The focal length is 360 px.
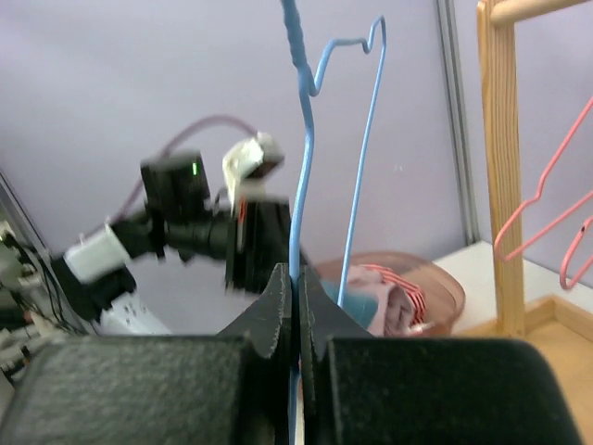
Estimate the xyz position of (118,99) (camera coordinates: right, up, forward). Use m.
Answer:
(-0.362, 0.252, 0.714)

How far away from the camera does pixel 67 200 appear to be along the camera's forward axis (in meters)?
0.741

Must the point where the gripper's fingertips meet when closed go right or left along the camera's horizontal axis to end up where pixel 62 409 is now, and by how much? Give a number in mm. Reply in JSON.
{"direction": "left", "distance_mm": 18}

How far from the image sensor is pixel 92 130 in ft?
2.354

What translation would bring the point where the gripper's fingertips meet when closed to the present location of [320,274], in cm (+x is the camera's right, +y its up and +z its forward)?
(5.1, -9.9, 74.4)

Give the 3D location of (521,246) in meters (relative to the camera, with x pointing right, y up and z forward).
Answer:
(0.368, -0.033, 0.599)

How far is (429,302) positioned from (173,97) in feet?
2.260

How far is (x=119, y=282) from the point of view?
596mm

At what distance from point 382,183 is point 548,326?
473 millimetres

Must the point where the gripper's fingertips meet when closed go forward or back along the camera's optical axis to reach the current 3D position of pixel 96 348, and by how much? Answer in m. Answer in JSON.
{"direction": "back", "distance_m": 0.115}

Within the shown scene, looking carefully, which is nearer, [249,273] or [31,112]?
[249,273]

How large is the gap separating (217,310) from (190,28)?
0.638 m

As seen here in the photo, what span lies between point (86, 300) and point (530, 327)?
78.6 centimetres

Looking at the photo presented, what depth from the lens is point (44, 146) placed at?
2.302 feet

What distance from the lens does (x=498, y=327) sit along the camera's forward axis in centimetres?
66.1

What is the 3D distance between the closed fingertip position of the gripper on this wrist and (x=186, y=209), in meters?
0.274

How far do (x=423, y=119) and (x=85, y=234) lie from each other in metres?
0.837

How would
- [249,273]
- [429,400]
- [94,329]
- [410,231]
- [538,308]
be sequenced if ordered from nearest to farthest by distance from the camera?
[429,400], [249,273], [538,308], [94,329], [410,231]

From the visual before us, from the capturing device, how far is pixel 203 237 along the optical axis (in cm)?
38.6

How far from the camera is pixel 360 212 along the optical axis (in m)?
0.944

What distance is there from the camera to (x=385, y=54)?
33.00 inches

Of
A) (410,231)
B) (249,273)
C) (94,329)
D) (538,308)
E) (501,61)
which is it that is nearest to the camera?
(249,273)

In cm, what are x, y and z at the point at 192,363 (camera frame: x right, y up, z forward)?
(-1.0, -1.2, 3.3)

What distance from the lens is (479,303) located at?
0.802m

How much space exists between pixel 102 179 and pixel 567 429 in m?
0.848

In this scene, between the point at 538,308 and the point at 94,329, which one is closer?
the point at 538,308
